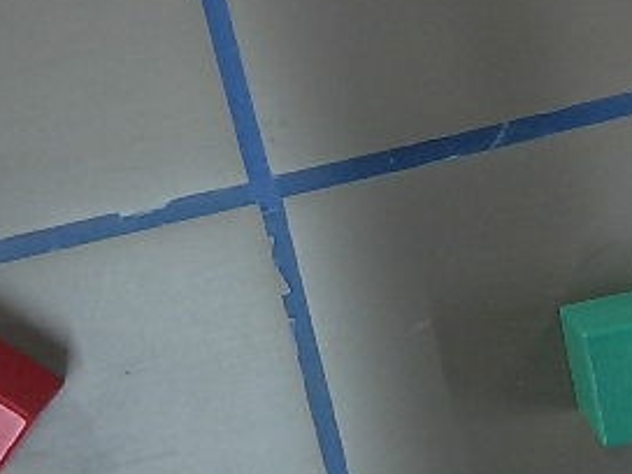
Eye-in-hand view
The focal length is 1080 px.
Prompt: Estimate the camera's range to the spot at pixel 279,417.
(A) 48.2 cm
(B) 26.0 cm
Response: A

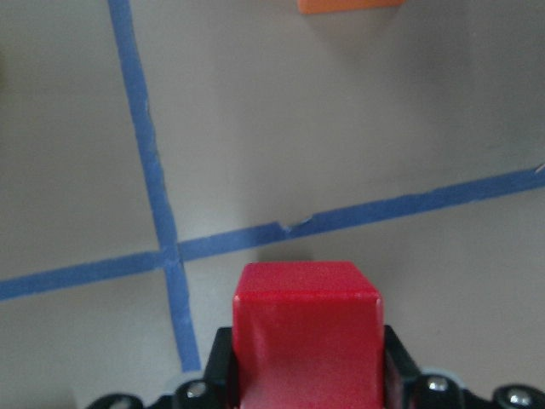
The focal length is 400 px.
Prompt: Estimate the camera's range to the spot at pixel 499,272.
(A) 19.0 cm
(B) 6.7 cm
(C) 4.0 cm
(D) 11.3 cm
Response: A

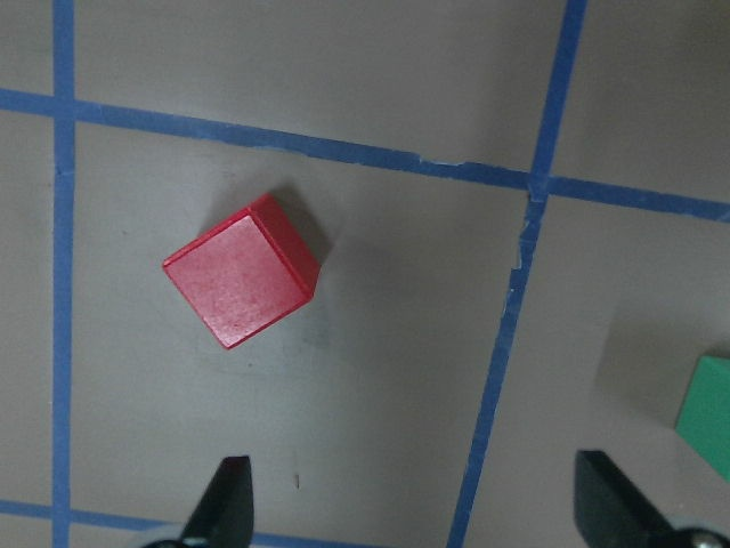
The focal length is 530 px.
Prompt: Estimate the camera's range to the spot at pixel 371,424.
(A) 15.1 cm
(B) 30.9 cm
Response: B

